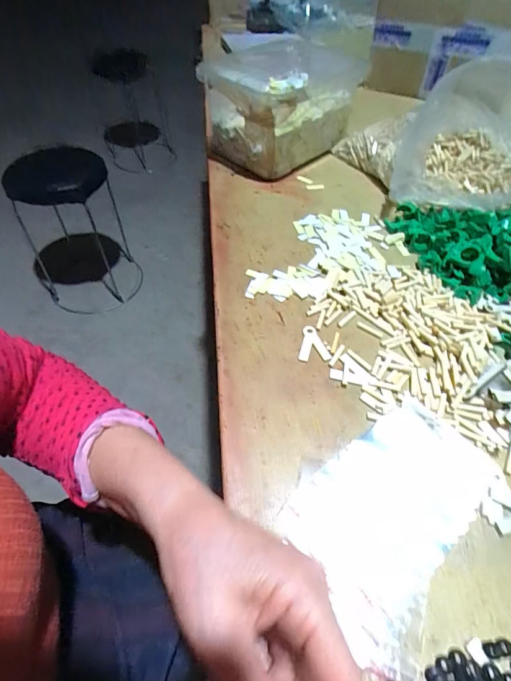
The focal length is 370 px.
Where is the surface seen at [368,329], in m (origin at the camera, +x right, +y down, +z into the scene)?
(0.121, -0.012, 0.399)

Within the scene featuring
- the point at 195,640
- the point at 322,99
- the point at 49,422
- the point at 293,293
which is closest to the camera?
the point at 195,640

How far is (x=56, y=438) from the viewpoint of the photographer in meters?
0.28

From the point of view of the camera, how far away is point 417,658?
229 millimetres

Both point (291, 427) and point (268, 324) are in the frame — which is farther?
point (268, 324)

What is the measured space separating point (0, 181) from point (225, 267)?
1004 millimetres

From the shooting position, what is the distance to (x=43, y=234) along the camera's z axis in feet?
4.18

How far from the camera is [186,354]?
4.397 ft

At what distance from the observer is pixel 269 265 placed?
1.528 feet

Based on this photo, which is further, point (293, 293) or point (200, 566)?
point (293, 293)

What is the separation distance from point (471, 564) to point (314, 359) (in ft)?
0.66

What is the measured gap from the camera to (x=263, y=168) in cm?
59.6

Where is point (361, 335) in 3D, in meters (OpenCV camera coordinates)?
(0.111, -0.005, 0.394)

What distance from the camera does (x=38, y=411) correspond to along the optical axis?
299mm

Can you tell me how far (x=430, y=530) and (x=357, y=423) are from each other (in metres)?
0.09

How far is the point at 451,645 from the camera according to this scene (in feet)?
0.77

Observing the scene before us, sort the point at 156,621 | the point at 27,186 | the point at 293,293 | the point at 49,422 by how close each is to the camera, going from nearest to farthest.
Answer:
1. the point at 49,422
2. the point at 156,621
3. the point at 293,293
4. the point at 27,186

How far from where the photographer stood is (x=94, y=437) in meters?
0.26

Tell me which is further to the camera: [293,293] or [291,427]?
[293,293]

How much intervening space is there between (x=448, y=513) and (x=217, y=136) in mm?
599

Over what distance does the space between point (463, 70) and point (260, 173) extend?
294 mm

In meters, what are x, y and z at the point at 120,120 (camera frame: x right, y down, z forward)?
(-0.772, -1.262, 2.140)

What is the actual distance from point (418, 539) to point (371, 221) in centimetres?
40.1
